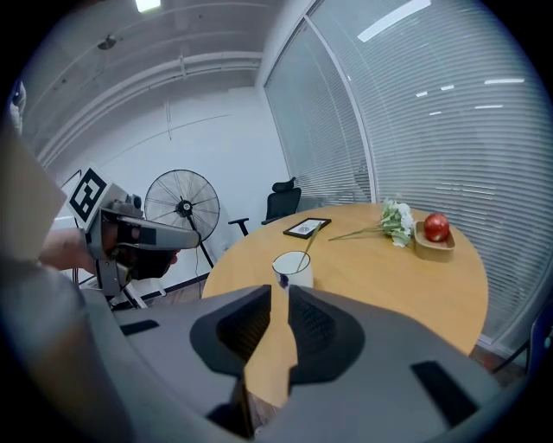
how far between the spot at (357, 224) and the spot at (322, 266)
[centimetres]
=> 30.0 centimeters.
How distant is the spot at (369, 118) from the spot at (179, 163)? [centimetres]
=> 192.8 centimeters.
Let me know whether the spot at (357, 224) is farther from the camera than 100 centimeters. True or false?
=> False.
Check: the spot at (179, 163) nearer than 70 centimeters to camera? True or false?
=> False.
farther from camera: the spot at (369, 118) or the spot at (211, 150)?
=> The spot at (211, 150).
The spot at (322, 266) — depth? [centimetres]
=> 34.3 centimeters.
